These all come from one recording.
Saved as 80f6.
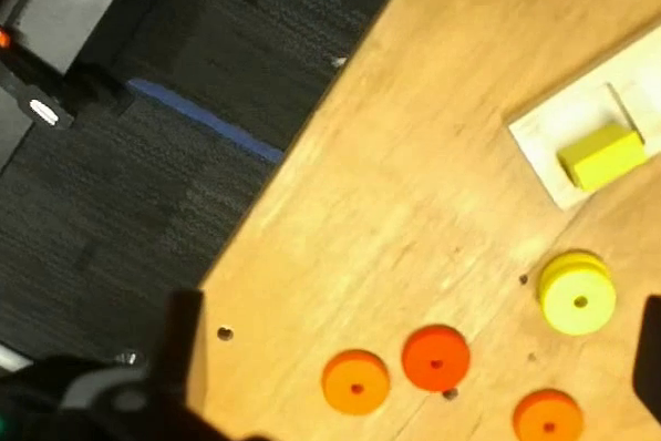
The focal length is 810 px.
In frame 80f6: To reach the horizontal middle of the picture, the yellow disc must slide left.
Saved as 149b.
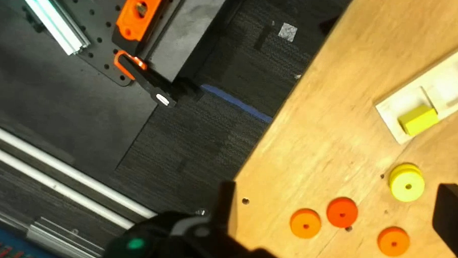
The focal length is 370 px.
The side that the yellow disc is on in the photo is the right.
